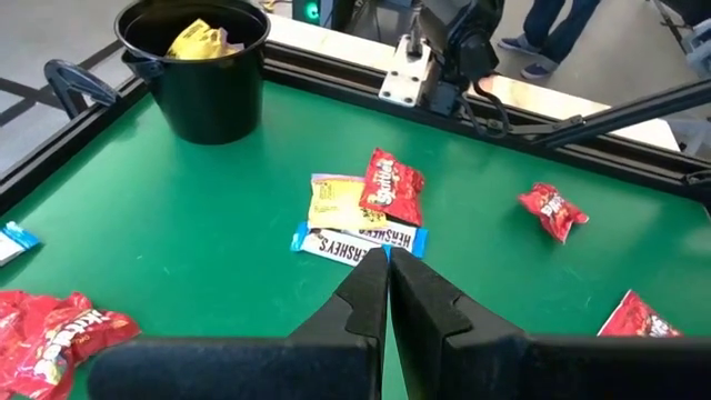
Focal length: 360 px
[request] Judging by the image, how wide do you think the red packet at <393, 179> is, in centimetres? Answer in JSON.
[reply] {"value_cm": 6.0}
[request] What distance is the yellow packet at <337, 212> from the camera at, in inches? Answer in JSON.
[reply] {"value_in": 14.2}
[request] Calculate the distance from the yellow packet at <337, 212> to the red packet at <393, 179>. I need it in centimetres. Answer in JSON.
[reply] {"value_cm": 7.6}
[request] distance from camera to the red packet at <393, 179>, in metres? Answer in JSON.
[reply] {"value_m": 0.393}
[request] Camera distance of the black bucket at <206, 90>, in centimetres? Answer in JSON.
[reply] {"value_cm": 34.6}
